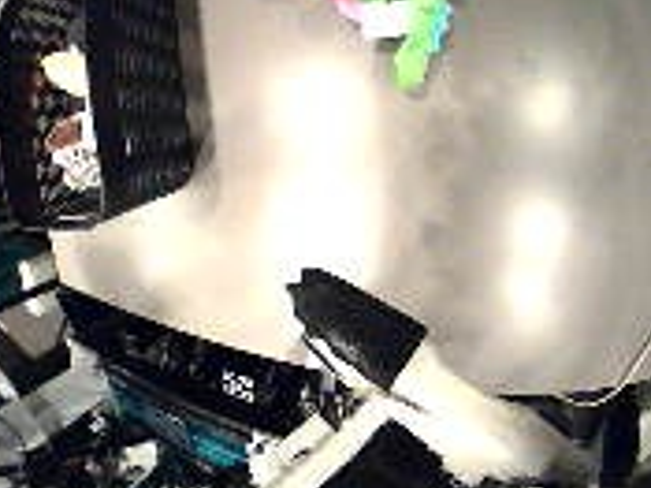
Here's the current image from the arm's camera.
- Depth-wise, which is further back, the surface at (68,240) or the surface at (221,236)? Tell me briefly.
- The surface at (68,240).
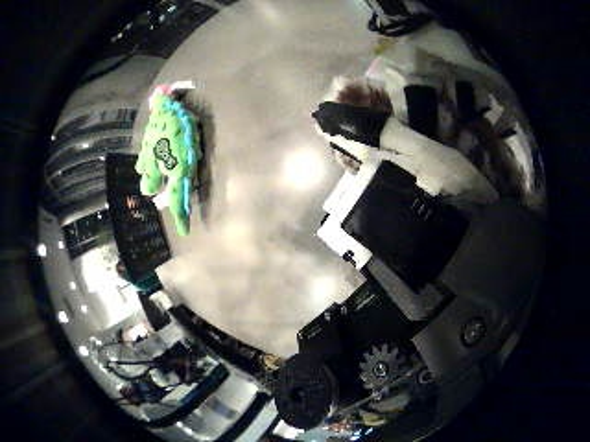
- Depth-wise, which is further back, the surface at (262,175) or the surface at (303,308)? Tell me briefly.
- The surface at (303,308).
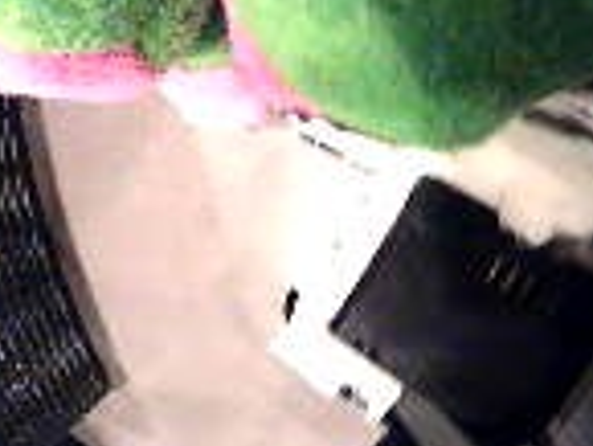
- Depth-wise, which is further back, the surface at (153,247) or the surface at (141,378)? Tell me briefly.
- The surface at (141,378).
